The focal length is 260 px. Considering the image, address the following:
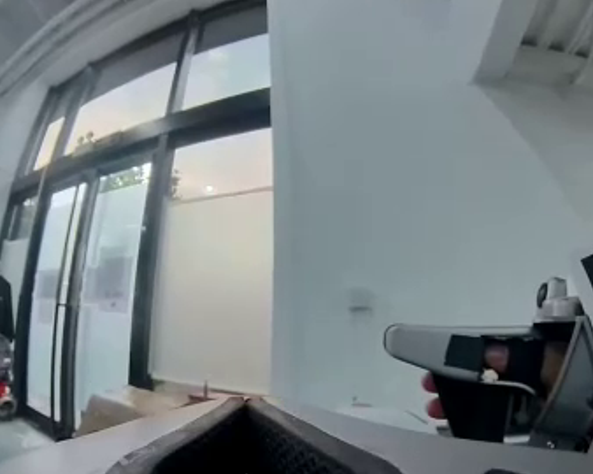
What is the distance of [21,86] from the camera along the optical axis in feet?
7.755

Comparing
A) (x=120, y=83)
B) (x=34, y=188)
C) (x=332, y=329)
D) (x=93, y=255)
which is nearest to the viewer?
(x=332, y=329)

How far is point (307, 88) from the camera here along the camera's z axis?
4.730 feet

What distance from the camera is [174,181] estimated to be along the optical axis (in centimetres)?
180.9

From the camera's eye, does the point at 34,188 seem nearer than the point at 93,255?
No

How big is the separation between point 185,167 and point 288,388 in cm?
163.0

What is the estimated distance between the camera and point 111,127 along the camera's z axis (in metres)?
2.159

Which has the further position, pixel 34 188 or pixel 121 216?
pixel 34 188

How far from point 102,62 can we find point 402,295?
4252 mm

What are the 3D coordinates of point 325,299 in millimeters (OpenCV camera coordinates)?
(125, 258, 1107)

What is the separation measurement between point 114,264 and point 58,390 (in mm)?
1151

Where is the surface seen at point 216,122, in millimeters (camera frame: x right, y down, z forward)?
(-550, -849, 1818)

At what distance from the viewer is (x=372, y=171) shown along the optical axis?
4.089 feet

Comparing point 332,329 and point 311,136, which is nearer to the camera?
point 332,329

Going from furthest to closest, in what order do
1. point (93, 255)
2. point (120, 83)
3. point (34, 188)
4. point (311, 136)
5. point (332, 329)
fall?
point (120, 83), point (34, 188), point (93, 255), point (311, 136), point (332, 329)

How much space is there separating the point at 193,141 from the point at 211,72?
2.571 ft

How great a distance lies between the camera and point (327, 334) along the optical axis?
3.489 ft

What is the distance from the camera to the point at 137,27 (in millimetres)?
2470

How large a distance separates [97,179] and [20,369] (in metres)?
1.935

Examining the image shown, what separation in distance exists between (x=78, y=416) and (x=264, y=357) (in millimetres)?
1588

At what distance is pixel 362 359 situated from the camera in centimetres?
102.0

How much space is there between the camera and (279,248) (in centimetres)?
118.0

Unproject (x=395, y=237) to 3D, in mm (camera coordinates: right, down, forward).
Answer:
(423, 0, 1146)
